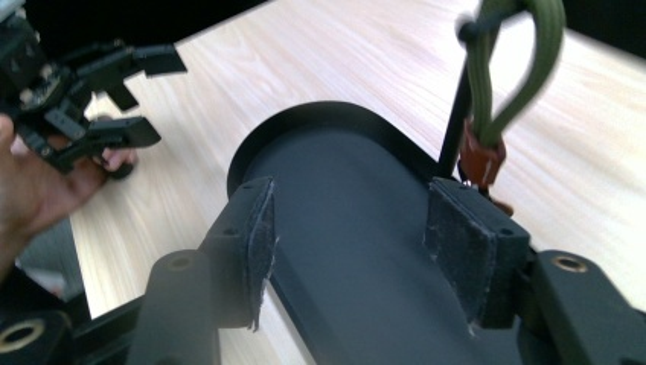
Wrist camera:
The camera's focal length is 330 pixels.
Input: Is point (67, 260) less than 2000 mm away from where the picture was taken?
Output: yes
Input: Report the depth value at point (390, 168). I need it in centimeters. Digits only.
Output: 29.7
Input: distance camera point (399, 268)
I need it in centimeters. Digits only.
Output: 24.6
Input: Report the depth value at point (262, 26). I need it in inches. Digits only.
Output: 17.9
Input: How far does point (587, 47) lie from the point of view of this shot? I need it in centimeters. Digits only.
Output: 35.5
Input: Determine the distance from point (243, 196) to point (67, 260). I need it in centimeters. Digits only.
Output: 125.3
